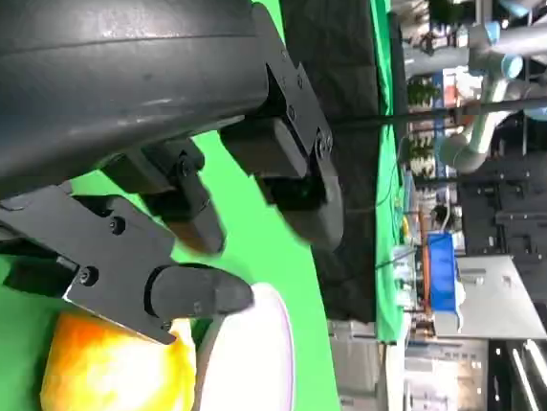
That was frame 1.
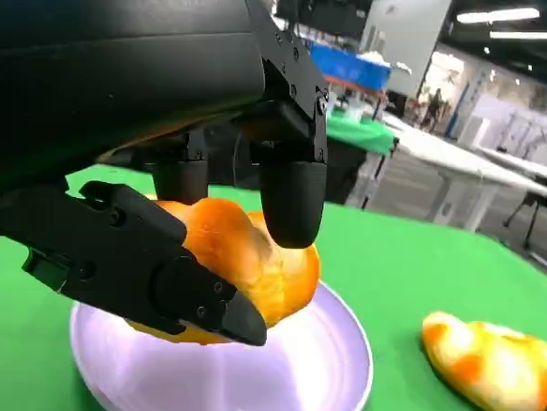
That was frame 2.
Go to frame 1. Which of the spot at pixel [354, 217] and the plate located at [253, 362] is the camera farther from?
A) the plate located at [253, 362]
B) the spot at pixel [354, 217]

B)

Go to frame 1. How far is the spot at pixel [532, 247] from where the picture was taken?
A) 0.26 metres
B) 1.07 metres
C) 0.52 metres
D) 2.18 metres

D)

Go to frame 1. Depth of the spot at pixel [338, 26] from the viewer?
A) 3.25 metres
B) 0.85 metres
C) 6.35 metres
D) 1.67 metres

B)

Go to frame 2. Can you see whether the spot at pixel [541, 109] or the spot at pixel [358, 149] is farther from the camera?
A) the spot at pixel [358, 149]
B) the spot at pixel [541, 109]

B)

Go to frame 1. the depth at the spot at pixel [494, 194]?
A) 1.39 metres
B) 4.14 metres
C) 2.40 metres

C)

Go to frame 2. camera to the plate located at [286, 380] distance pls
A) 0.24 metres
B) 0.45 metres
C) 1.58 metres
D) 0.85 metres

A)

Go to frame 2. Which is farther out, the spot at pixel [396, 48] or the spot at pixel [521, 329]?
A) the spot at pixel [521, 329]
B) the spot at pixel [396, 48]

B)

